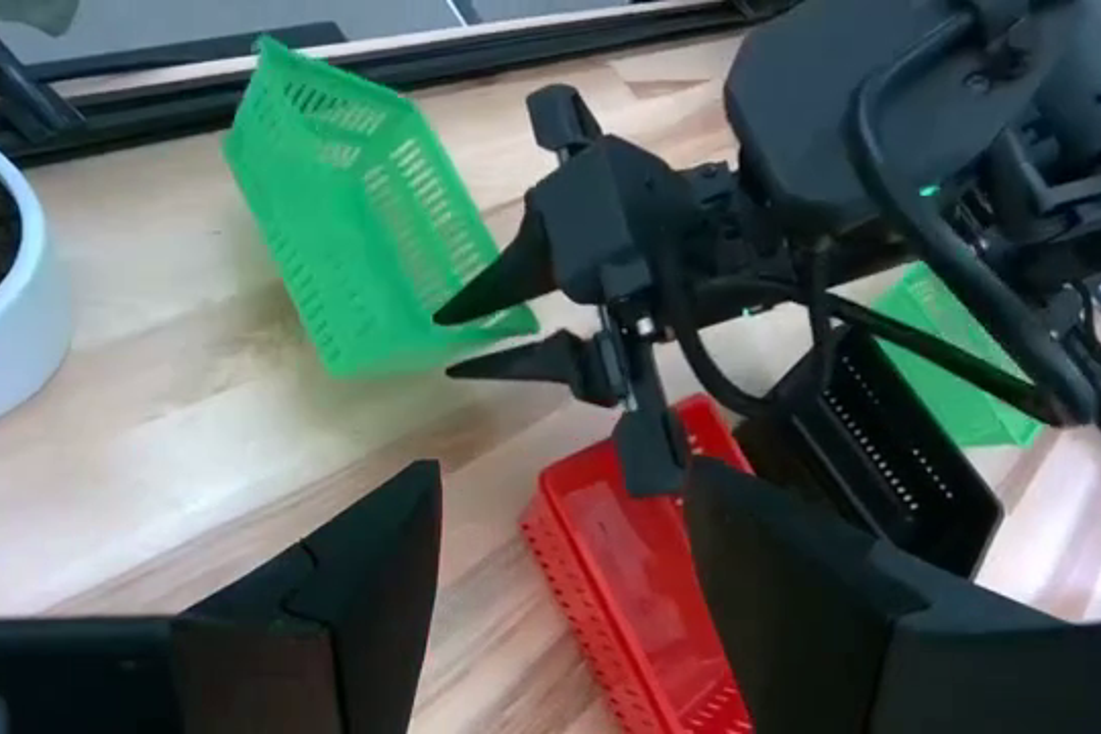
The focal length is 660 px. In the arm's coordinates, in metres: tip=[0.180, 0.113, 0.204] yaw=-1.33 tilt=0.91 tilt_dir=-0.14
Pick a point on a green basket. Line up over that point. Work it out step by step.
Green basket: pixel (376, 233)
Where the gripper would land: (310, 624)
Error right in the image ≈ 0.007 m
Error up in the image ≈ 0.202 m
Image right, in the arm's axes = (cos(yaw), sin(yaw)) = (cos(-1.33), sin(-1.33)) = (0.238, -0.971)
Image up, in the arm's axes = (-sin(yaw), cos(yaw)) = (0.971, 0.238)
Move = error right × image right + error up × image up = 0.007 × (0.238, -0.971) + 0.202 × (0.971, 0.238) = (0.198, 0.041) m
New position = tip + move = (0.180, 0.113) + (0.198, 0.041) = (0.378, 0.154) m
Length of the move = √(0.198² + 0.041²) = 0.202 m
Lined up already (within 0.02 m)? 0.202 ≥ 0.02, so no
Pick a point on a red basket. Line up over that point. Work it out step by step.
Red basket: pixel (606, 539)
Where the gripper would land: (310, 624)
Error right in the image ≈ 0.151 m
Error up in the image ≈ 0.049 m
Image right, in the arm's axes = (cos(yaw), sin(yaw)) = (cos(-1.33), sin(-1.33)) = (0.238, -0.971)
Image up, in the arm's axes = (-sin(yaw), cos(yaw)) = (0.971, 0.238)
Move = error right × image right + error up × image up = 0.151 × (0.238, -0.971) + 0.049 × (0.971, 0.238) = (0.084, -0.135) m
New position = tip + move = (0.180, 0.113) + (0.084, -0.135) = (0.264, -0.022) m
Length of the move = √(0.084² + (-0.135)²) = 0.159 m
Lined up already (within 0.02 m)? 0.159 ≥ 0.02, so no
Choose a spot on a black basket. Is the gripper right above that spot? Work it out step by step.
Black basket: pixel (855, 447)
Where the gripper would land: (310, 624)
Error right in the image ≈ 0.355 m
Error up in the image ≈ 0.130 m
Image right, in the arm's axes = (cos(yaw), sin(yaw)) = (cos(-1.33), sin(-1.33)) = (0.238, -0.971)
Image up, in the arm's axes = (-sin(yaw), cos(yaw)) = (0.971, 0.238)
Move = error right × image right + error up × image up = 0.355 × (0.238, -0.971) + 0.130 × (0.971, 0.238) = (0.211, -0.314) m
New position = tip + move = (0.180, 0.113) + (0.211, -0.314) = (0.391, -0.201) m
Length of the move = √(0.211² + (-0.314)²) = 0.378 m
Lined up (within 0.02 m)? 0.378 ≥ 0.02, so no
